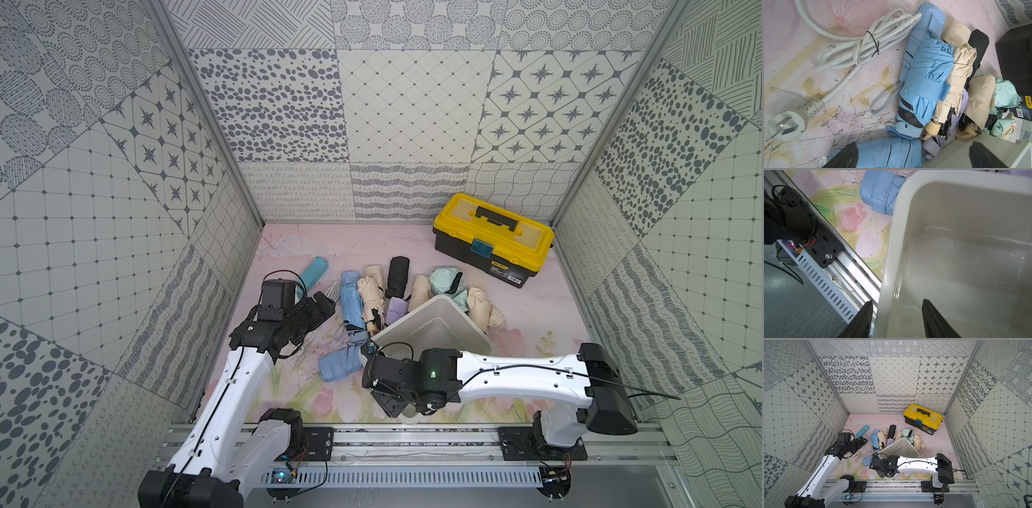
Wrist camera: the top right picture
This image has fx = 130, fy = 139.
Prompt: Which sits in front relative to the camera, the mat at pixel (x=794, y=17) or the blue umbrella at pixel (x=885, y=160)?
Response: the mat

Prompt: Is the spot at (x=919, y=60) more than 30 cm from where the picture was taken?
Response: nope

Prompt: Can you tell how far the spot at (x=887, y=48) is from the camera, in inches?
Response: approx. 9.3 in

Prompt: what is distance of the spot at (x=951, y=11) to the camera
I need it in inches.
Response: approx. 12.4 in

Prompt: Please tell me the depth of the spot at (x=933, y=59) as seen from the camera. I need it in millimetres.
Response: approx. 192 mm

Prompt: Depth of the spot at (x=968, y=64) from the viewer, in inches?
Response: approx. 8.5 in

